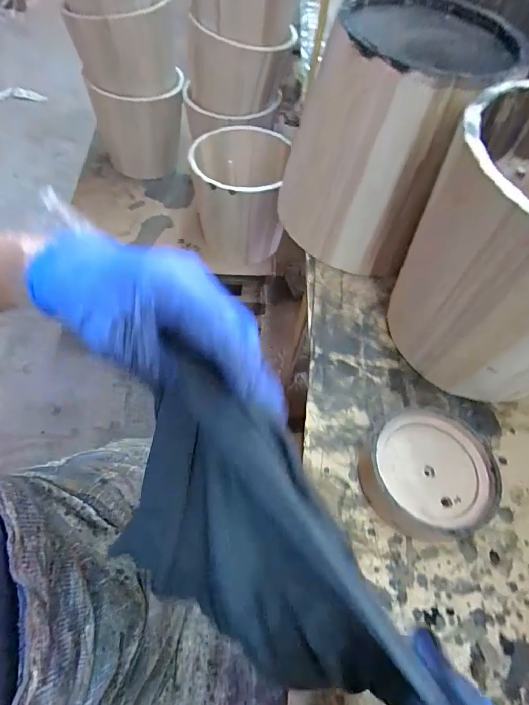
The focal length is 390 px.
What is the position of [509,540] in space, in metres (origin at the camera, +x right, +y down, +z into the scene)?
(0.206, 0.159, 0.325)

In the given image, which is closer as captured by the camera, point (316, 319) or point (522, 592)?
point (522, 592)

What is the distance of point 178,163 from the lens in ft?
3.269

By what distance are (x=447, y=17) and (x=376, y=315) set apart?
0.290m

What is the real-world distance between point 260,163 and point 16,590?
86.8 cm

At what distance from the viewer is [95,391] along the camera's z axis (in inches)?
44.93

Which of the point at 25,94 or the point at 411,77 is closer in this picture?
the point at 411,77

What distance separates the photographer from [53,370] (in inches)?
44.99

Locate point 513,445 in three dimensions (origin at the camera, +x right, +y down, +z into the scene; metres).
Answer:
(0.241, 0.091, 0.381)

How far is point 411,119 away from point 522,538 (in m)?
0.367

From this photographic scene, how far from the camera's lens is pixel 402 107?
13.48 inches

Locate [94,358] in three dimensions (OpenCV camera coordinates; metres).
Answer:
(-0.524, 0.020, 1.183)

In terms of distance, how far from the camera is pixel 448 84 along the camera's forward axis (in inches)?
12.90

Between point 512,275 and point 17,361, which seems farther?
point 17,361

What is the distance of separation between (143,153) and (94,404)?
69.2cm

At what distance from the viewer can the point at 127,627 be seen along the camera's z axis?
13.30 inches

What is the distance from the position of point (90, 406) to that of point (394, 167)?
3.340 feet

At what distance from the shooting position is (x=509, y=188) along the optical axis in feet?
0.813

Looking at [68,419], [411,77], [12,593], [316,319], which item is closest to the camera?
[12,593]

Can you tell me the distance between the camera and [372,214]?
428 millimetres

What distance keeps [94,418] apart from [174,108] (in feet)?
2.631

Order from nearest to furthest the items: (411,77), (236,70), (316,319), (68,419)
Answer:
(411,77)
(316,319)
(236,70)
(68,419)

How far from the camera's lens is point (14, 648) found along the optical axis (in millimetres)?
174
